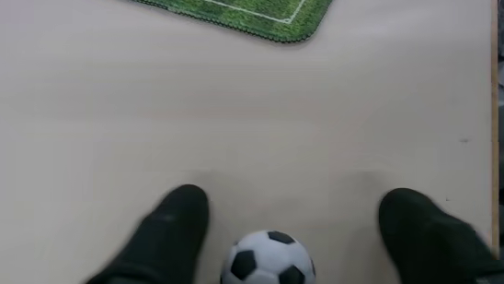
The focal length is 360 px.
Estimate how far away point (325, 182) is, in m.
0.124
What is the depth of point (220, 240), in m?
0.109
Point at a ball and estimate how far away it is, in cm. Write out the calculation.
Location: (268, 278)
Edges: (220, 279), (315, 279)
Size in pixels = 315 - 220 = 95 px
Actual size ≈ 2.3 cm
Depth = focal length × actual size / size in pixels = 360 × 2.3 / 95 = 8.7 cm
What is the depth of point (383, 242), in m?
0.106
